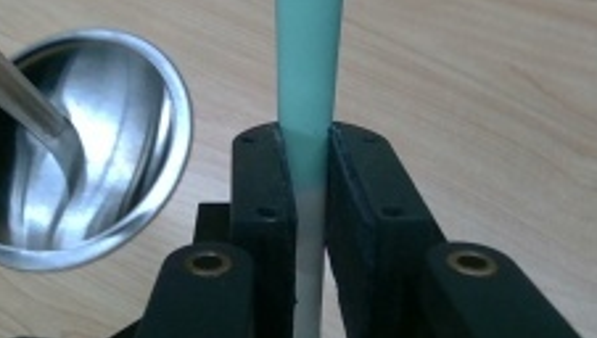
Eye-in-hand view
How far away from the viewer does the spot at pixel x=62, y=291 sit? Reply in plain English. The range from the camera to the spot at pixel x=62, y=291 is 28.1 centimetres.
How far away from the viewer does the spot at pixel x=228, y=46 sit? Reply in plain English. The range from the camera to the spot at pixel x=228, y=46 is 32.5 centimetres.
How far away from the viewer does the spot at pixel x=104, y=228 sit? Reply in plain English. The range from the camera to the spot at pixel x=104, y=228 is 28.9 centimetres.
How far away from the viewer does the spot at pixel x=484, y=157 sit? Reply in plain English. The range from the camera to the spot at pixel x=484, y=157 is 28.3 centimetres.
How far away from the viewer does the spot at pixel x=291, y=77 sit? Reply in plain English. The range from the camera to the spot at pixel x=291, y=77 is 9.2 centimetres.
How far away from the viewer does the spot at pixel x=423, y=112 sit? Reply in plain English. The range from the camera to the spot at pixel x=423, y=112 is 29.6 centimetres.
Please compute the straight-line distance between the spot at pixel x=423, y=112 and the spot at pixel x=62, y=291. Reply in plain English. The distance separating the spot at pixel x=423, y=112 and the spot at pixel x=62, y=291 is roughly 20.2 centimetres.
